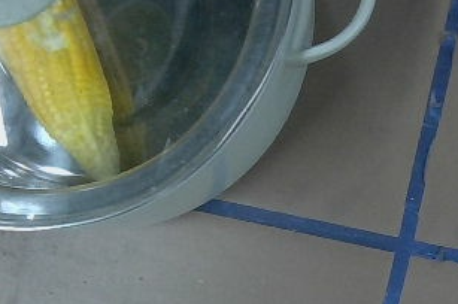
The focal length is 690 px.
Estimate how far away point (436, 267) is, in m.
0.437
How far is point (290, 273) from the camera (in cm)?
44.3
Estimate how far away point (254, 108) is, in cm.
30.7
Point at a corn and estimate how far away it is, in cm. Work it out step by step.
Location: (48, 52)
Edges: (30, 106), (103, 76)
Size in the image = sqrt((103 - 30)^2 + (106 - 76)^2) = 79 px
True size: about 4.0 cm
Distance from the camera = focal length * true size / size in the image = 690 * 4.0 / 79 = 34.9 cm
